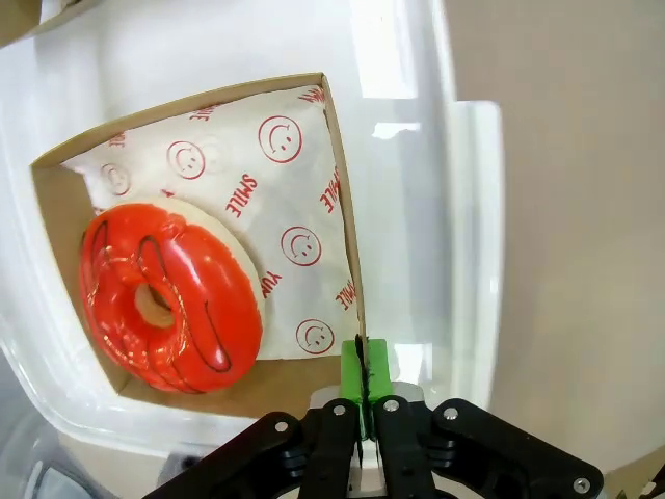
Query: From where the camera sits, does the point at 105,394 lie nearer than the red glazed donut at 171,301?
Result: Nope.
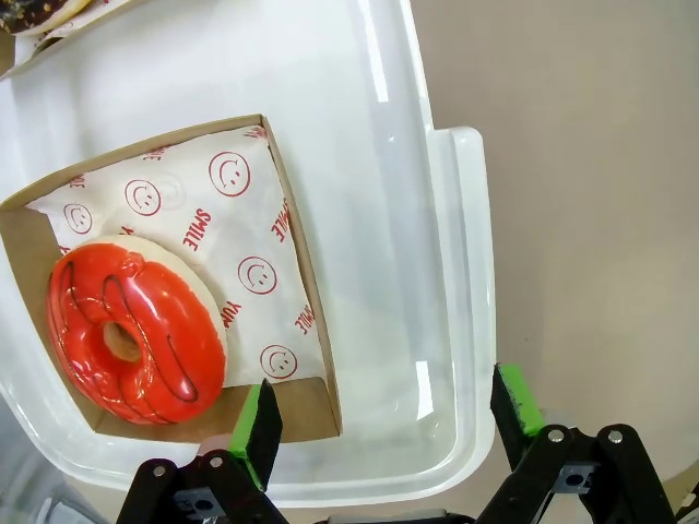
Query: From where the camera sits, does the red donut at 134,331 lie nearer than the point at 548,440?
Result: Nope.
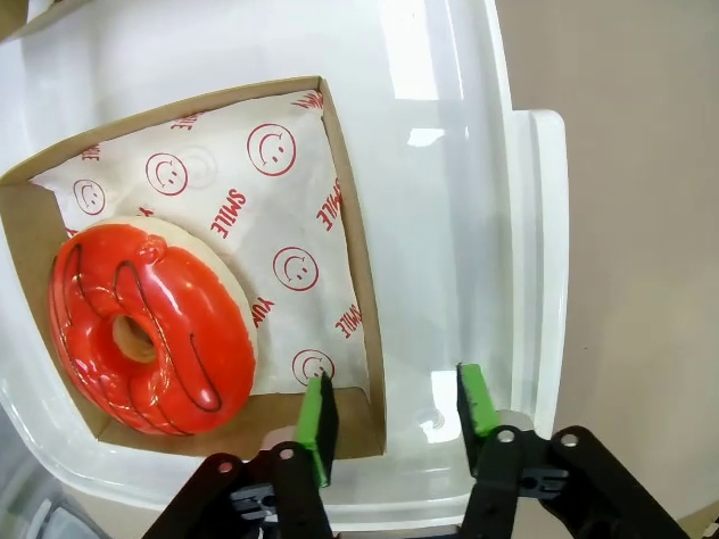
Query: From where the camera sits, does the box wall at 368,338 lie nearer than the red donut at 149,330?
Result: Nope.
